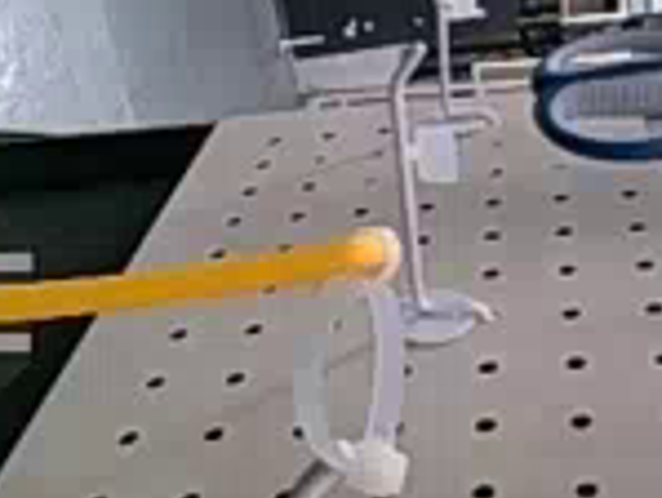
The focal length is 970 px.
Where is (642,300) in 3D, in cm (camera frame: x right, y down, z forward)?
(11.1, 1.8, 33.2)

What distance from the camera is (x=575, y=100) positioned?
276 millimetres

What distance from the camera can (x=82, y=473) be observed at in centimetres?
30.3

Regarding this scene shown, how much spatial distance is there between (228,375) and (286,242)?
9.1cm

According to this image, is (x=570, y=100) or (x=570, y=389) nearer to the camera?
(x=570, y=100)

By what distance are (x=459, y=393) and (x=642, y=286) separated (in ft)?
0.28

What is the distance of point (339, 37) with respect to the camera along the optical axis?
455.2 centimetres

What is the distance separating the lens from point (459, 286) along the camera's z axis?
14.17 inches

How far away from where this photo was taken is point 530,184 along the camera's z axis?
42.2cm

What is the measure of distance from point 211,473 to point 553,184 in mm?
207

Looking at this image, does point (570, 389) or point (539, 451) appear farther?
point (570, 389)

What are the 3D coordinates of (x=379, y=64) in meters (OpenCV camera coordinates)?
(0.263, -0.942, 4.994)

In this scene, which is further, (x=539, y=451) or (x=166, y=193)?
(x=166, y=193)

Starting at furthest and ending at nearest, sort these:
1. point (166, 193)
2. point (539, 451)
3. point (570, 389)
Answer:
1. point (166, 193)
2. point (570, 389)
3. point (539, 451)

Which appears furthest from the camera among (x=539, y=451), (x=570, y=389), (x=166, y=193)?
(x=166, y=193)

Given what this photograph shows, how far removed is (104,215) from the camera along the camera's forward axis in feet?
1.71

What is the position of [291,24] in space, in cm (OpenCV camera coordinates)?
(-17.2, -103.9, 457.1)

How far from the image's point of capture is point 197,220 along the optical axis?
444 millimetres

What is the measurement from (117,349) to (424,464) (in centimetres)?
13.6

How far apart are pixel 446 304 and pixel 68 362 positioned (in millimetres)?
140

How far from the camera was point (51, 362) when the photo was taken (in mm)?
395

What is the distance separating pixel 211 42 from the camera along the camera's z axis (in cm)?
401.3

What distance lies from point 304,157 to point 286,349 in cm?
16.6
